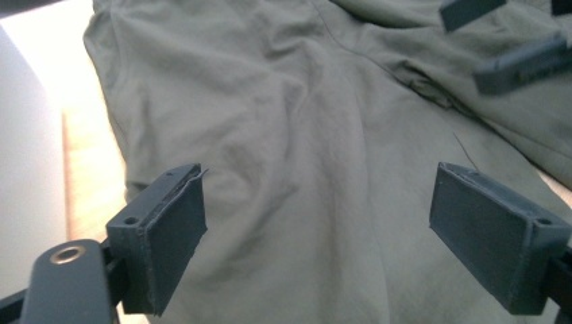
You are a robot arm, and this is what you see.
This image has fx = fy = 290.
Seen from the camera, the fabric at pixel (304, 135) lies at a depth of 0.246m.
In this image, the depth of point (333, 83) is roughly 0.281m.
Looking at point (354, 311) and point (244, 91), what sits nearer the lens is point (354, 311).
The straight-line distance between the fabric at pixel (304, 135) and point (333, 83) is 0.071m.
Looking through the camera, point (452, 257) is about 0.191m away.
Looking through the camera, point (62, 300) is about 0.050m away.
